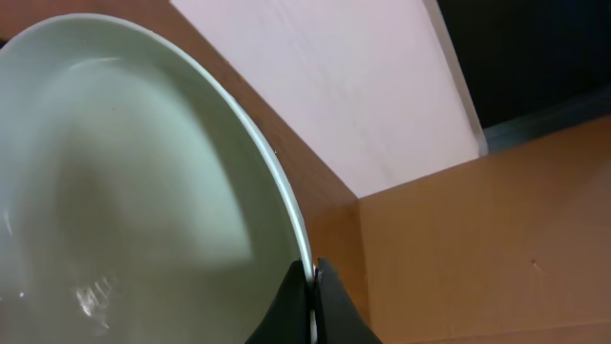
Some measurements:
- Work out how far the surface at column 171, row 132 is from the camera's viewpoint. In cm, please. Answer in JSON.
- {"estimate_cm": 12.5}
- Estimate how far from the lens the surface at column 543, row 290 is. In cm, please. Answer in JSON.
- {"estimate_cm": 66.6}
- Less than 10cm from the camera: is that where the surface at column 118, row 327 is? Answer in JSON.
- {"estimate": false}
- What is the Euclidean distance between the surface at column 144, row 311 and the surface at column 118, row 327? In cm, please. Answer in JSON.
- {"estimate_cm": 1.8}
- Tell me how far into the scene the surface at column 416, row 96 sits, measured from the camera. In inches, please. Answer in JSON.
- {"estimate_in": 30.8}
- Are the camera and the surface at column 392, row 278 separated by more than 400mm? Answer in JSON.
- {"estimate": true}
